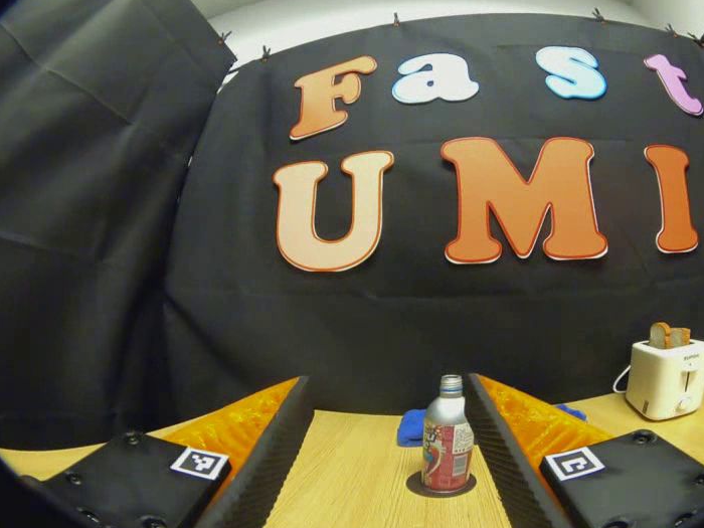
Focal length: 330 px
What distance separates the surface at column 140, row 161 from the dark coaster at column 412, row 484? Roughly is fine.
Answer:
~98 centimetres
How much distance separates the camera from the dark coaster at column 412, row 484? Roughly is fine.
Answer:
Somewhere near 34 centimetres.
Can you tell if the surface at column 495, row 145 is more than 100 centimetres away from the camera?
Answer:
no
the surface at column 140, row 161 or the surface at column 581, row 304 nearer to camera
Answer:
Pretty sure it's the surface at column 581, row 304.
